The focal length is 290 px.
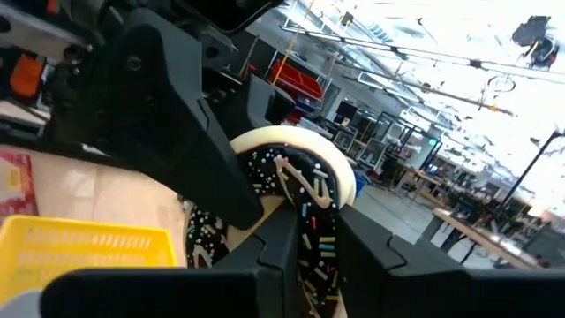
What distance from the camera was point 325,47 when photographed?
510.1 cm

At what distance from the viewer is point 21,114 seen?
516mm

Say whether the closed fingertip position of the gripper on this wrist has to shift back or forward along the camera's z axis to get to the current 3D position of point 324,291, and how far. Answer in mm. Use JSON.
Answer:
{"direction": "back", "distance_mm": 19}

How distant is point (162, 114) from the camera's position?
107 mm

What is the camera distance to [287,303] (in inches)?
2.64

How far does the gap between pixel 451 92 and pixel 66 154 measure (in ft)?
18.014

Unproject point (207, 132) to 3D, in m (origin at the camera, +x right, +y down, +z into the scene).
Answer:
(-0.027, -0.010, 0.100)

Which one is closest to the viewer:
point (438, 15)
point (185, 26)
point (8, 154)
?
point (185, 26)

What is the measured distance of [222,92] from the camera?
0.159 m

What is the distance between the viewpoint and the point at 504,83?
3.934m

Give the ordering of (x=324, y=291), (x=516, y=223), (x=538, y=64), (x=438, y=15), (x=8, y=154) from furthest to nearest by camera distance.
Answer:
(x=438, y=15) > (x=538, y=64) > (x=516, y=223) > (x=8, y=154) > (x=324, y=291)

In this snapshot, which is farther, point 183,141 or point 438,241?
point 438,241

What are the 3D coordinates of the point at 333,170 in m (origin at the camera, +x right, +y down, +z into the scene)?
(0.017, 0.004, 0.096)

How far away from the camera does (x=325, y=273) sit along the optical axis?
90 millimetres

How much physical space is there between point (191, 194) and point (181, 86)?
0.040 m

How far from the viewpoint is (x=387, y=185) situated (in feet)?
18.506

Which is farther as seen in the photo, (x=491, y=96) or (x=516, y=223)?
(x=491, y=96)

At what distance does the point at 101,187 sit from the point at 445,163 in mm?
5786

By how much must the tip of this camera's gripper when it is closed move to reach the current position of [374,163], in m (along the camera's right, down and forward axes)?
(1.767, 0.050, 5.467)

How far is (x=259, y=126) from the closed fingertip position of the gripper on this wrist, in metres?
0.055

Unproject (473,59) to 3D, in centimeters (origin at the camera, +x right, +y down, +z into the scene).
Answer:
(248.9, -132.1, 369.9)

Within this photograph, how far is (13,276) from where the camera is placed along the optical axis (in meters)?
0.267

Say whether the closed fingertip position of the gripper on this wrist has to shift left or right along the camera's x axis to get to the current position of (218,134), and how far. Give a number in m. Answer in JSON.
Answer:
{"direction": "left", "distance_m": 0.035}

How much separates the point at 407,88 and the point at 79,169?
5.566 meters

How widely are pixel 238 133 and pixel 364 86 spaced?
552.4 centimetres

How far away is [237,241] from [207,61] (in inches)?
3.99
